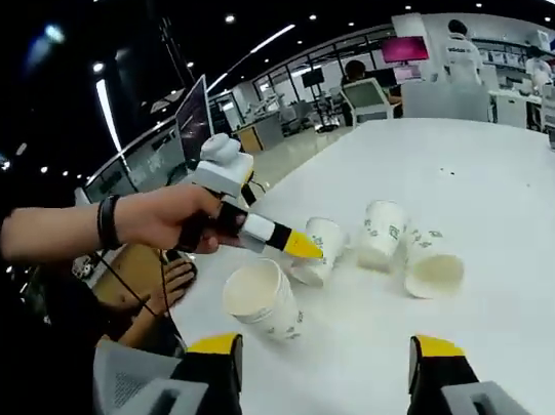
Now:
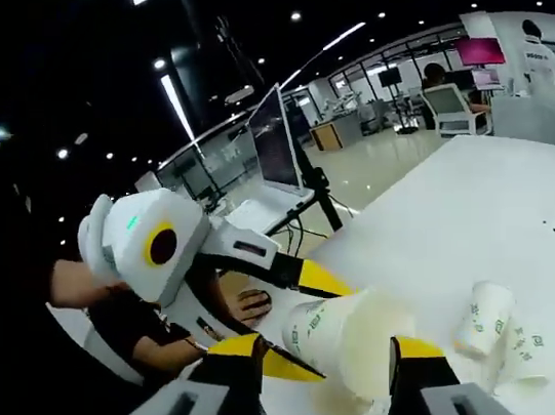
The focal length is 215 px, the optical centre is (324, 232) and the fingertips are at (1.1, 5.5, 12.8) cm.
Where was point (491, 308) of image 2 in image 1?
[383, 218]
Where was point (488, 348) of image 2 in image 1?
[390, 250]
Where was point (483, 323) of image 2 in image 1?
[377, 229]
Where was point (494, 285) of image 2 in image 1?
[384, 202]
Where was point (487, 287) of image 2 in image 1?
[377, 203]
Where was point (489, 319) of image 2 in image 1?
[383, 226]
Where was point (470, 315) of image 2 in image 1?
[364, 226]
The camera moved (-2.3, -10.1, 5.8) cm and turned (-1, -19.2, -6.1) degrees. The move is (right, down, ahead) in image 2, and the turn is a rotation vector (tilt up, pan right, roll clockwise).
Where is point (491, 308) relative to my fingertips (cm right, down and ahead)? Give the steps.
Match in image 1: (383, 218)
Lens distortion: too large to triangulate
Depth ≈ 18.3 cm
Right of the camera ≈ 19.5 cm
Down from the camera ≈ 8.9 cm
Offset = (right, down, depth) − fingertips = (19.5, 8.9, 18.3) − (1.1, 5.5, 12.8) = (18.4, 3.4, 5.5) cm
Between the fingers? no
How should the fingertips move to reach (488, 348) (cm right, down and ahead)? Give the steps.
Match in image 1: (390, 250)
Lens distortion: too large to triangulate
Depth ≈ 16.6 cm
Right of the camera ≈ 18.9 cm
Down from the camera ≈ 13.4 cm
Offset = (right, down, depth) − fingertips = (18.9, 13.4, 16.6) − (1.1, 5.5, 12.8) = (17.8, 7.9, 3.8) cm
Between the fingers? no
